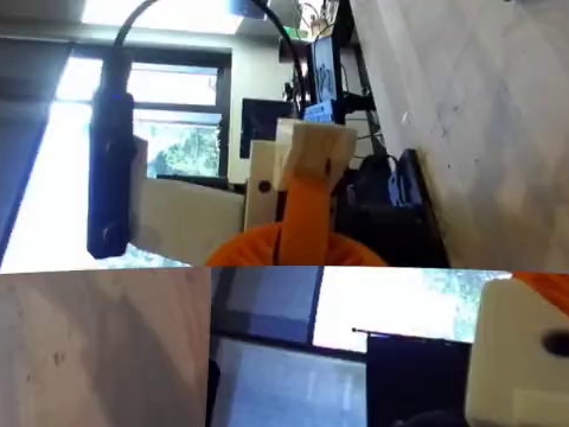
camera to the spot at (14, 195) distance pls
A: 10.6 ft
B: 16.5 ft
A

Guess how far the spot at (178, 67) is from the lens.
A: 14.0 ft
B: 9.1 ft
A

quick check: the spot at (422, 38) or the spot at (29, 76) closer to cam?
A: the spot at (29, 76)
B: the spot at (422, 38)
B

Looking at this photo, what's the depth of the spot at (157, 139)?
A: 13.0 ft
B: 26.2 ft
A

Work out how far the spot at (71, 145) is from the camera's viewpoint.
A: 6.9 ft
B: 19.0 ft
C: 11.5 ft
C

